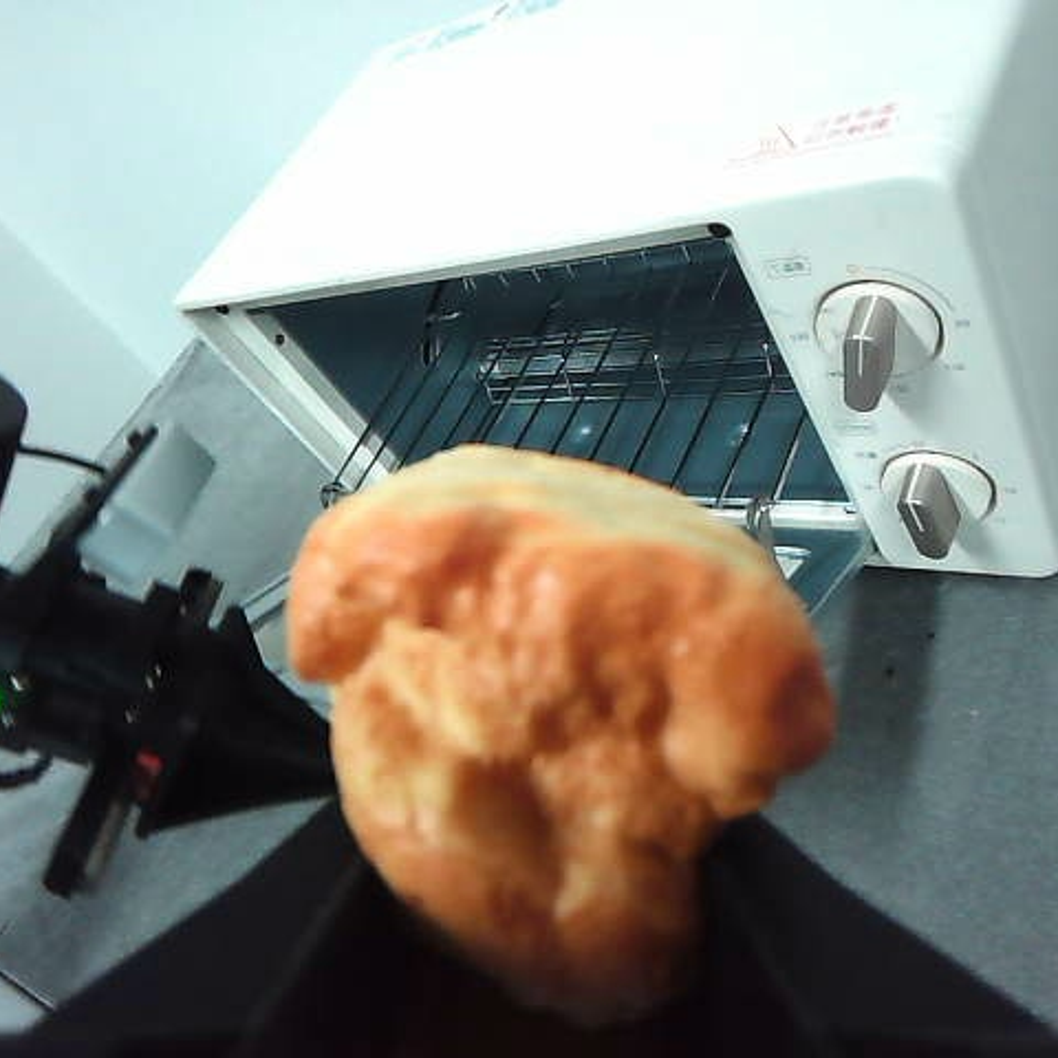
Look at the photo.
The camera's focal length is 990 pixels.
Question: How wide is the golden-orange bread, so I know how far to open the claw (inches)? Answer in JSON.
Answer: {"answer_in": 1.7}

Question: Now determine: the golden-orange bread or the open oven, which is farther from the camera? Answer in JSON.
Answer: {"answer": "open oven"}

Question: Calculate the distance from the open oven seen at x=799, y=155 to the golden-orange bread seen at x=545, y=717. Answer in inches. Answer in JSON.
Answer: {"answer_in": 9.6}

